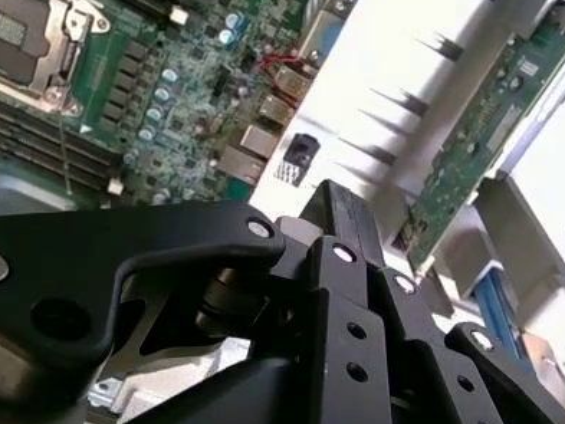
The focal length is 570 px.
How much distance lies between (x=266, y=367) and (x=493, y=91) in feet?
0.911

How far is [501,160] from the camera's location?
11.47 inches

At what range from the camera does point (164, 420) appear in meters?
0.068

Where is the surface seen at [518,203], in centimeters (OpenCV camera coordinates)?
(14.2, -0.5, 33.5)

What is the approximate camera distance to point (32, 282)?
2.87 inches

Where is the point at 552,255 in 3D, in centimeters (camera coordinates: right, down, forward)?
(13.8, 2.2, 28.1)

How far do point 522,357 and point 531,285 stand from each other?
0.051 metres

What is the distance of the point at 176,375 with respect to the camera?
258mm

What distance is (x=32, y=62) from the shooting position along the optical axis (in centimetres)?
33.7

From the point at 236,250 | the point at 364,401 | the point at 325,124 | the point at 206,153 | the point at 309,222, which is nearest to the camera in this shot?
the point at 364,401

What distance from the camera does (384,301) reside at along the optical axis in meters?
0.115

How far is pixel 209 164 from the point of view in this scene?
365mm

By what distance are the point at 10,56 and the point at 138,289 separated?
297 mm

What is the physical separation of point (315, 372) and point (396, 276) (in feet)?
0.175

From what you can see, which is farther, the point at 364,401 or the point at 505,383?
the point at 505,383

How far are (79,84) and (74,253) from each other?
289 mm

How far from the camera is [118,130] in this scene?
356mm

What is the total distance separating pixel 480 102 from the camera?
0.324 metres

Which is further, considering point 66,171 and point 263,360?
point 66,171

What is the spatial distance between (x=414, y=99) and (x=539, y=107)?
0.097m

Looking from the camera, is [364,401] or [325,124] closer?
[364,401]

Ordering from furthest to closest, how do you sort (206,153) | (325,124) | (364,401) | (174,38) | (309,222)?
(206,153) > (174,38) > (325,124) > (309,222) > (364,401)

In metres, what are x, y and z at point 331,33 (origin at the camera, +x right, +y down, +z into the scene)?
(0.018, -0.066, 0.211)
